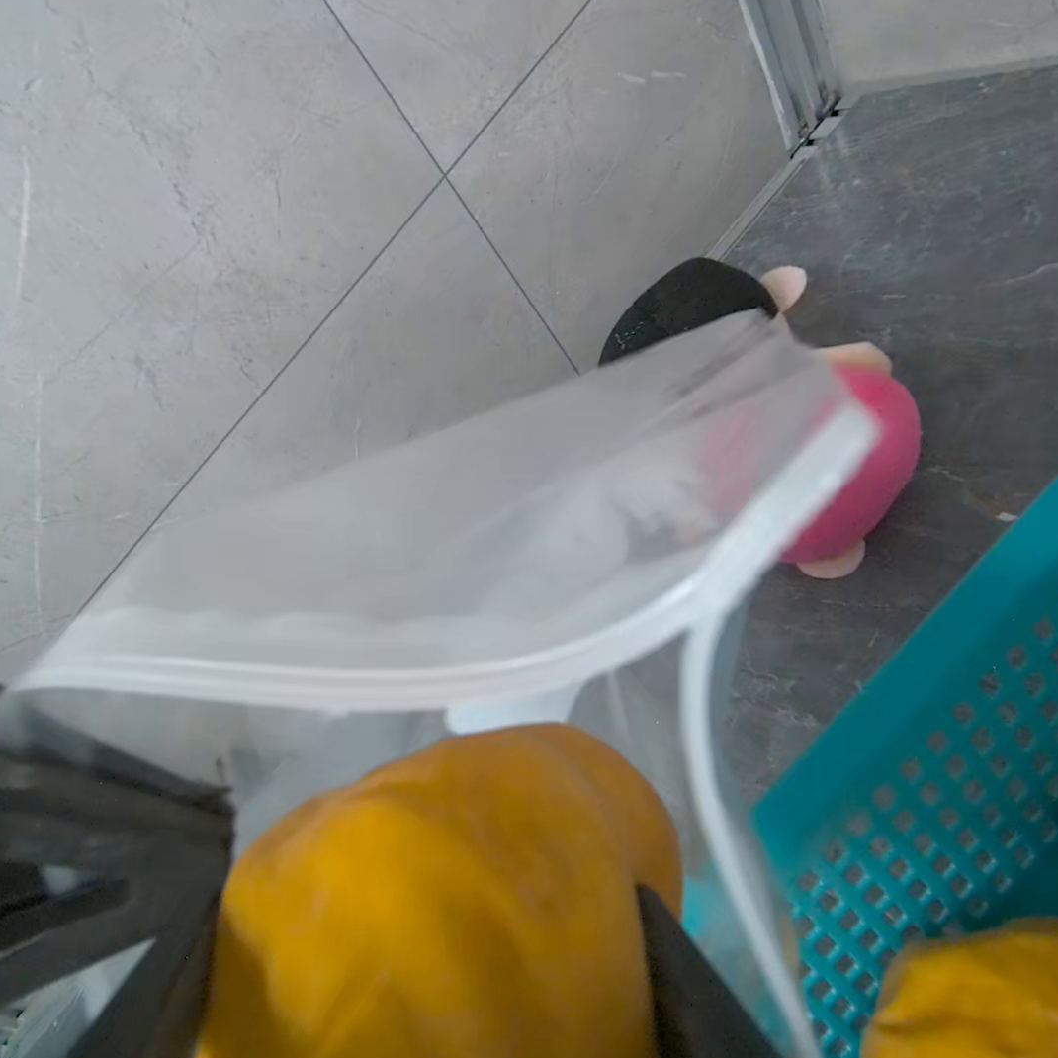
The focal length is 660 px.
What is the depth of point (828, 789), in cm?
18.4
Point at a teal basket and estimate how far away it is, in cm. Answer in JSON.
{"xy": [1011, 763], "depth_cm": 20.0}
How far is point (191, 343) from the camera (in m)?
0.456
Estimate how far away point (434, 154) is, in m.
0.471
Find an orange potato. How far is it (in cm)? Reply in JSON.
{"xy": [447, 867], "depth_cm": 7.2}
